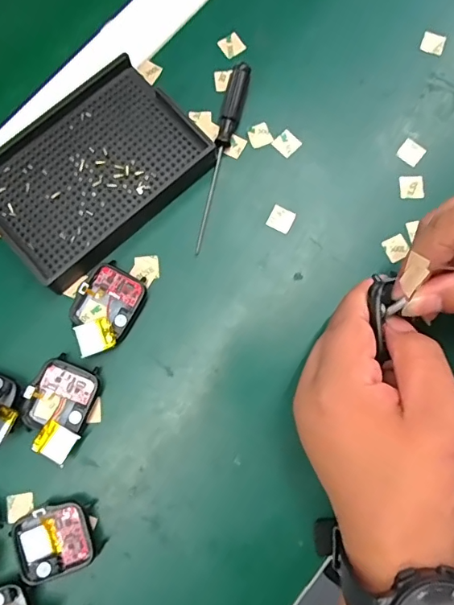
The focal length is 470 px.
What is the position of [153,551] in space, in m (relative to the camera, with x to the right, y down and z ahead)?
(-0.043, 0.145, 0.273)

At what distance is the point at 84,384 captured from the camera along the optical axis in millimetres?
283

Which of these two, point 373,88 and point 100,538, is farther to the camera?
point 373,88

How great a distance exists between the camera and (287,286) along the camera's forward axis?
0.994 ft

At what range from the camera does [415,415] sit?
0.211m

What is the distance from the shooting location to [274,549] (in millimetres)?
273

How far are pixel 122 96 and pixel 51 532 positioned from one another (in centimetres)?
27.3

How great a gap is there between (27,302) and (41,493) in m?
0.118

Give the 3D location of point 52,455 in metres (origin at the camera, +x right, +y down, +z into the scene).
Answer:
(-0.100, 0.088, 0.267)

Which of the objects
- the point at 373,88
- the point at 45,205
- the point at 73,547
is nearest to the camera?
the point at 73,547

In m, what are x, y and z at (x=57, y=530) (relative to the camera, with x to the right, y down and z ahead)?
(-0.097, 0.131, 0.268)

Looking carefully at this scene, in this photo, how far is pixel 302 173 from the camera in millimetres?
315

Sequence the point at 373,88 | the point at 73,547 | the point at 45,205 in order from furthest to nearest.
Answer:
the point at 373,88, the point at 45,205, the point at 73,547

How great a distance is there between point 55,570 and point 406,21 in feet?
1.399

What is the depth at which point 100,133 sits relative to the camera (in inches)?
11.99

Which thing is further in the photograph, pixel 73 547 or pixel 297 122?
pixel 297 122

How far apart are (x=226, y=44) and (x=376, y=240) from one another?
0.573ft

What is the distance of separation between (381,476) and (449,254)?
0.360ft

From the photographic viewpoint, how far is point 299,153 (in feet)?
1.042

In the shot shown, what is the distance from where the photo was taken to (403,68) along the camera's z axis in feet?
1.086

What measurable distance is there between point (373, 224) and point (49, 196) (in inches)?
8.27

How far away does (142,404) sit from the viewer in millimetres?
289
